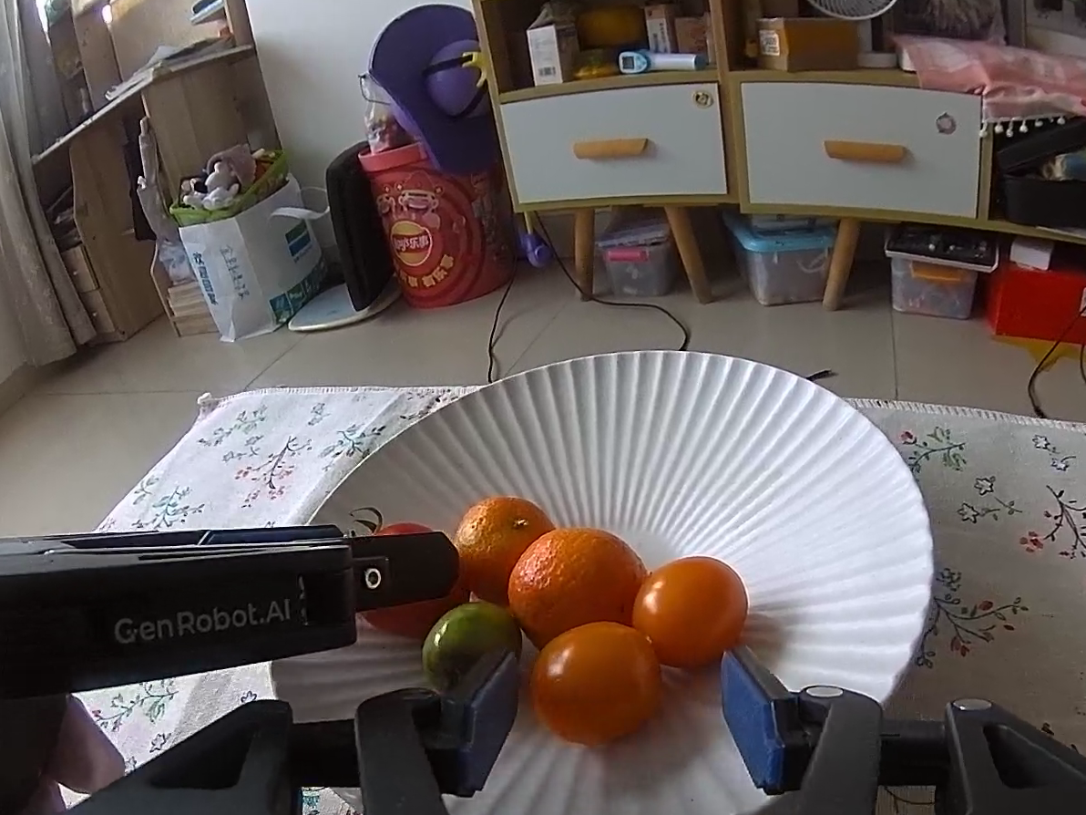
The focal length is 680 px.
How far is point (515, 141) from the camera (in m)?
0.974
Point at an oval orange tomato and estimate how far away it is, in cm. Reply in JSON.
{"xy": [692, 603], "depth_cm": 17.9}
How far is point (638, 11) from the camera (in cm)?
91.6
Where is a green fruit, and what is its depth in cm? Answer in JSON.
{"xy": [475, 628], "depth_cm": 18.1}
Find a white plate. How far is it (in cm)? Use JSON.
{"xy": [742, 464], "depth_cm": 24.1}
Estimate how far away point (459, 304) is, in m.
1.253
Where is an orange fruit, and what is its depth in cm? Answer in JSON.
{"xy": [596, 682], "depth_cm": 15.9}
